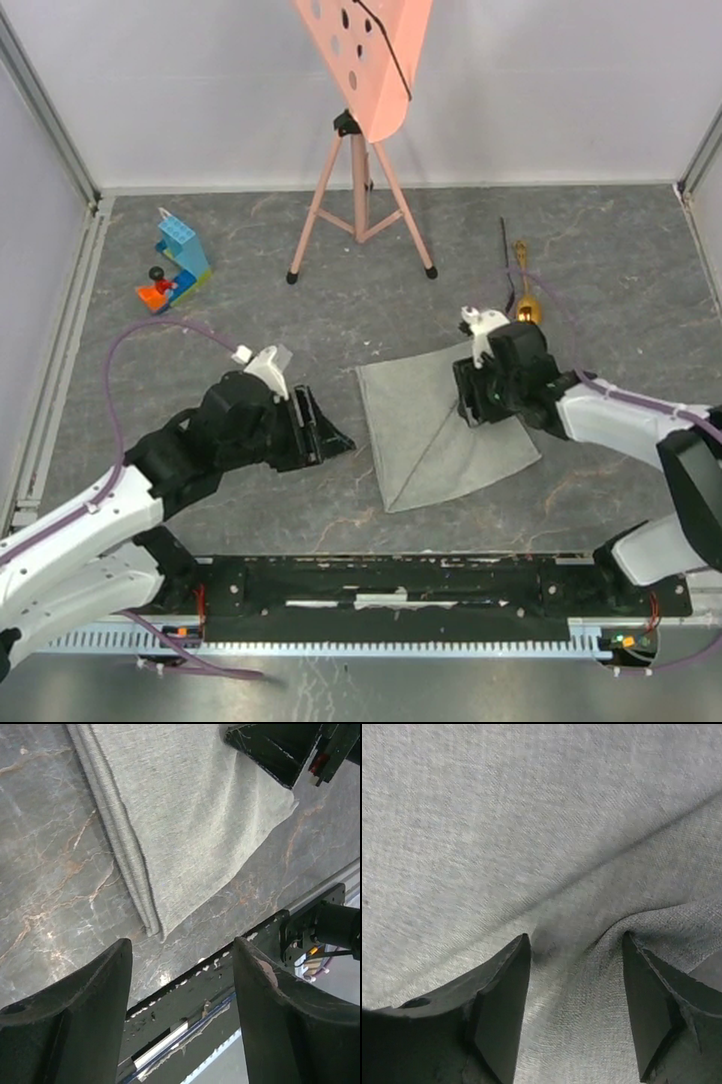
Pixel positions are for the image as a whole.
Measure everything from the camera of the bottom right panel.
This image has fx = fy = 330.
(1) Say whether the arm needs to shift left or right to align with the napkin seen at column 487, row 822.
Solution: Left
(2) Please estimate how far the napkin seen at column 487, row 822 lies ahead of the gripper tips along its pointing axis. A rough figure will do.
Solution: Approximately 5 centimetres
